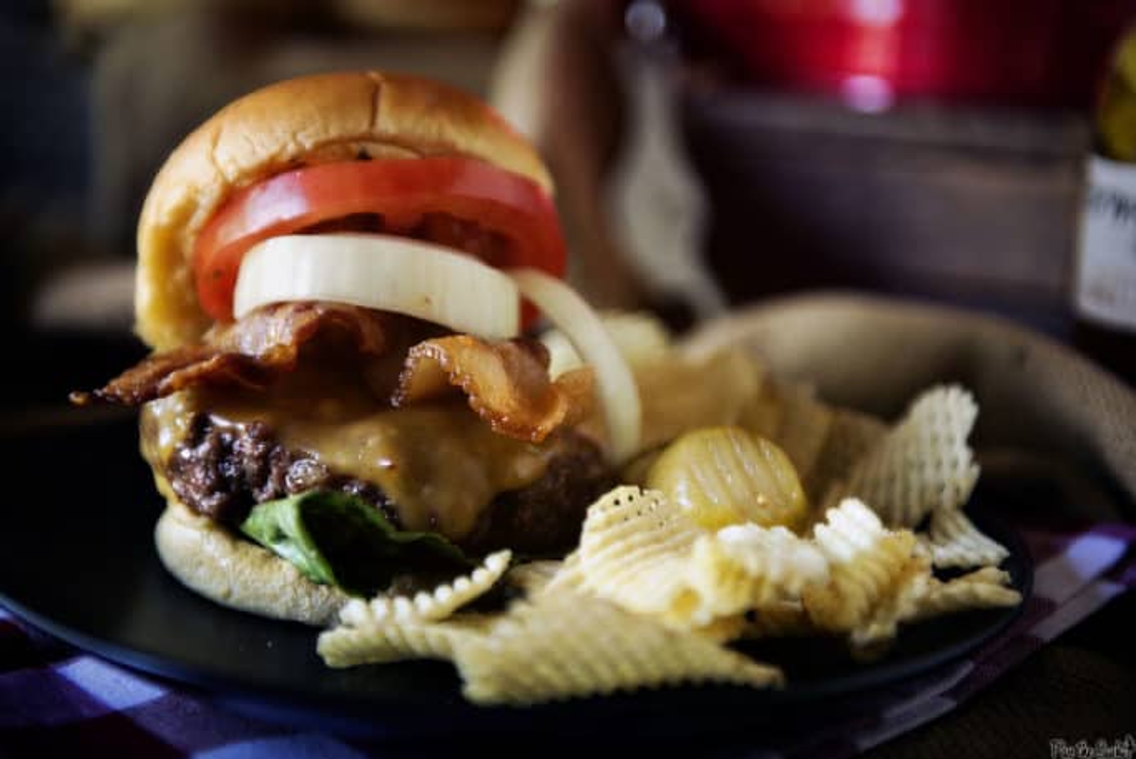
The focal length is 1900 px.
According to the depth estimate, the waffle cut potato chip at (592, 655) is 36.7 centimetres from the camera.
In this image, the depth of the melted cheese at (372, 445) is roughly 42.4 centimetres.
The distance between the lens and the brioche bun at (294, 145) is 43.8 centimetres.
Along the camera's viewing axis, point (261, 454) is 43.2 centimetres out.
